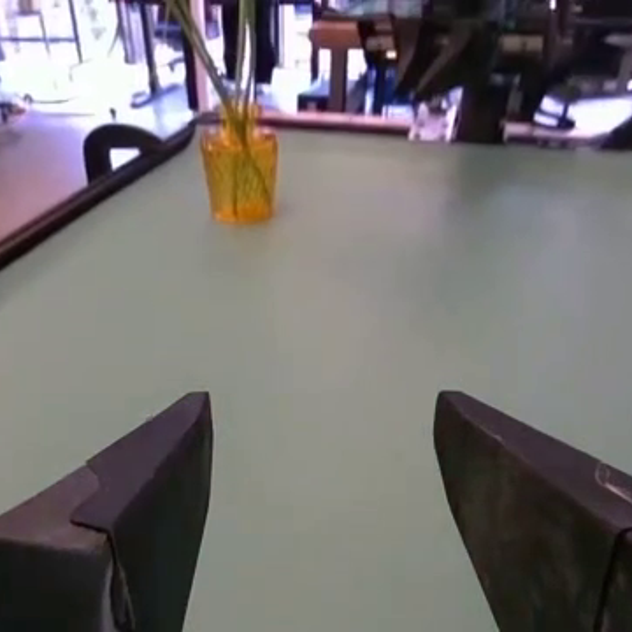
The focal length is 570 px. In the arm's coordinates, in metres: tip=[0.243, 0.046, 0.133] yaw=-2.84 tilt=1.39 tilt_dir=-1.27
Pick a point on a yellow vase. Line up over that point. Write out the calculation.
Yellow vase: pixel (239, 164)
Going straight down, the gripper lands: below the image
Gap right in the image ≈ -0.040 m
Gap up in the image ≈ 0.419 m
Image right, in the arm's axes = (cos(yaw), sin(yaw)) = (cos(-2.84), sin(-2.84)) = (-0.955, -0.297)
Image up, in the arm's axes = (-sin(yaw), cos(yaw)) = (0.297, -0.955)
Move = gap right × image right + gap up × image up = -0.040 × (-0.955, -0.297) + 0.419 × (0.297, -0.955) = (0.163, -0.388) m
Target = tip + move = (0.243, 0.046) + (0.163, -0.388) = (0.406, -0.342) m
Length of the move = √(0.163² + (-0.388)²) = 0.421 m
Lined up to begin with (within 0.02 m)? 0.421 ≥ 0.02, so no
